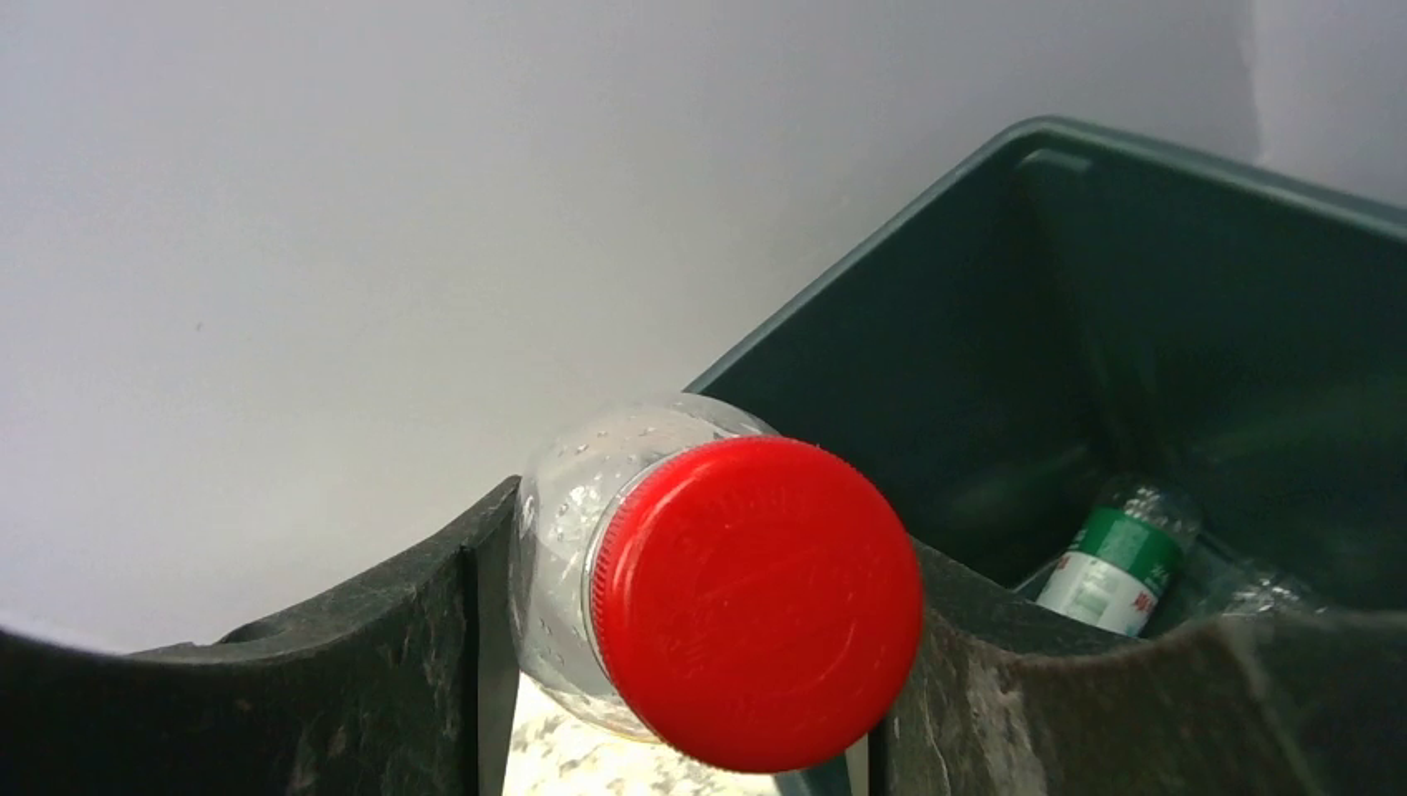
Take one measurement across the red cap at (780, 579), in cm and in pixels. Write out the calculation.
Actual size ~ 3.4 cm
Opposite edges: (641, 719), (873, 487)
Apparent size = sqrt((873 - 641)**2 + (719 - 487)**2) = 328 px
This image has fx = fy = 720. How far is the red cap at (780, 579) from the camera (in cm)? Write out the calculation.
Depth = focal length * actual size / apparent size = 720 * 3.4 / 328 = 7.5 cm
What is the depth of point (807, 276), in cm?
49.4
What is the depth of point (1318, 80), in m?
0.377
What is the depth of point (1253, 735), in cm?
3.4
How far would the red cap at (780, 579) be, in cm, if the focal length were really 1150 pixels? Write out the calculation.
Depth = focal length * actual size / apparent size = 1150 * 3.4 / 328 = 11.9 cm
